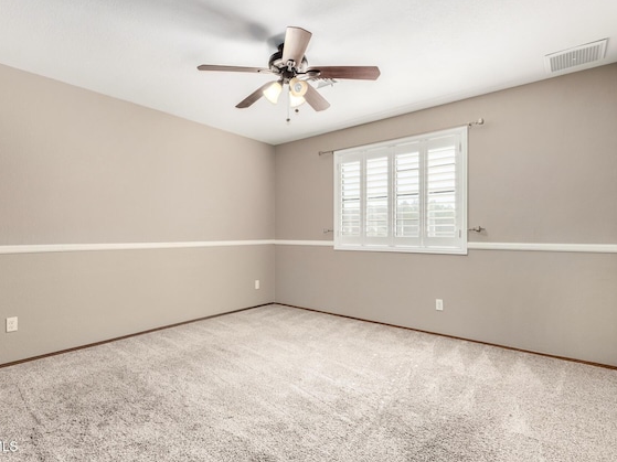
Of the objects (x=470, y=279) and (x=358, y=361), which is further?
(x=470, y=279)

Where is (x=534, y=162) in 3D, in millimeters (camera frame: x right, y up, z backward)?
(2072, 628, -3209)

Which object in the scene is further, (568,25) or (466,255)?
(466,255)

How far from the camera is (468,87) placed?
3336 millimetres

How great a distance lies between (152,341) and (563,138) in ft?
14.2

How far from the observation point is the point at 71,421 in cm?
190

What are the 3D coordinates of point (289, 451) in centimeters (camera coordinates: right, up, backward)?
(-10, -112, -170)

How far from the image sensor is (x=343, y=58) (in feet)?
9.07

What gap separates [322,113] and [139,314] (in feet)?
10.2

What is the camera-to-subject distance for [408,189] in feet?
13.0

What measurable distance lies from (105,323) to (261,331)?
1.61 metres

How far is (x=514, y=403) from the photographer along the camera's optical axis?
7.43 ft

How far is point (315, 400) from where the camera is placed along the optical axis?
224 centimetres

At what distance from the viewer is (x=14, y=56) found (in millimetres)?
2599

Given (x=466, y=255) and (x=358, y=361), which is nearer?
(x=358, y=361)

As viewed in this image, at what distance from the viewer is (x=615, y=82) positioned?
288 centimetres

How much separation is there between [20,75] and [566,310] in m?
5.17

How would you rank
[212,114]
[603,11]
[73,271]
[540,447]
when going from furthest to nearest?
1. [212,114]
2. [73,271]
3. [603,11]
4. [540,447]

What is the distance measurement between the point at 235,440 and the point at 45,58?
318 centimetres

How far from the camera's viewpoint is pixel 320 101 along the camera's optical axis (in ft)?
8.93

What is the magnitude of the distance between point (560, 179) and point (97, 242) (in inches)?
173

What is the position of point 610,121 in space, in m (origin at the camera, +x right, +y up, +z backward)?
(2.46, 0.89, -2.88)

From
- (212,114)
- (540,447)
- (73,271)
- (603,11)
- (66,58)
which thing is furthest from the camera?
(212,114)
